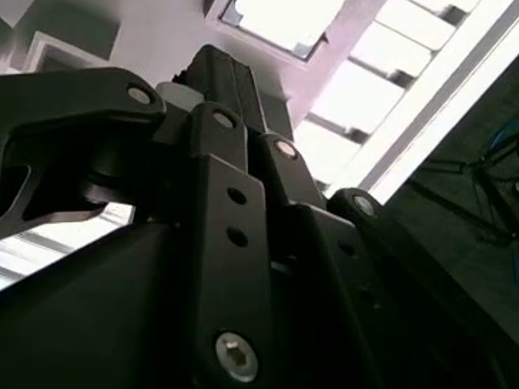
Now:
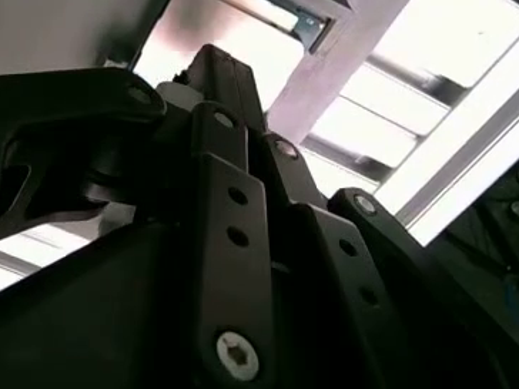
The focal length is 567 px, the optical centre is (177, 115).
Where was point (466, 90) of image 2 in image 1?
[467, 14]
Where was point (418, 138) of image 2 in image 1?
[432, 53]
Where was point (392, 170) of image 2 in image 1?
[415, 79]
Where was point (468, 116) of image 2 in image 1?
[467, 36]
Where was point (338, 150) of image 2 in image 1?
[375, 63]
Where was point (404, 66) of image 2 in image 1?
out of view
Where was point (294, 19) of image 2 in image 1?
out of view
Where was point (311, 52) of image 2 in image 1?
out of view
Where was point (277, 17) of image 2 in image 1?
out of view
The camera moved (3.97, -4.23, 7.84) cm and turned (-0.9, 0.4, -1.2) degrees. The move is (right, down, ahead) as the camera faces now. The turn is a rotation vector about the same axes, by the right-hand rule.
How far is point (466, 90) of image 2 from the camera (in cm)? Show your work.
In image 1: (467, 14)
Lens distortion: small
With the camera's turn undone = (467, 14) rotated by (0.9, -0.4, 1.2) degrees = (465, 11)
Shift in y = 11 - 90 = -79 px
Pixels from centre = 11 - 115 = -104 px
Depth = (focal length * move down - pixels from centre * move ahead) / shift = (567 * (-4.23) - (-104) * 7.84) / (-79) = (-2398.41 - (-815.36)) / (-79) = -1583.05 / (-79) = 20.0 cm
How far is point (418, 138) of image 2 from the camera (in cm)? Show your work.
In image 1: (432, 53)
Lens distortion: small
With the camera's turn undone = (432, 53) rotated by (0.9, -0.4, 1.2) degrees = (429, 49)
Shift in y = 49 - 138 = -89 px
Pixels from centre = 49 - 115 = -66 px
Depth = (focal length * move down - pixels from centre * move ahead) / shift = (567 * (-4.23) - (-66) * 7.84) / (-89) = (-2398.41 - (-517.44)) / (-89) = -1880.97 / (-89) = 21.1 cm
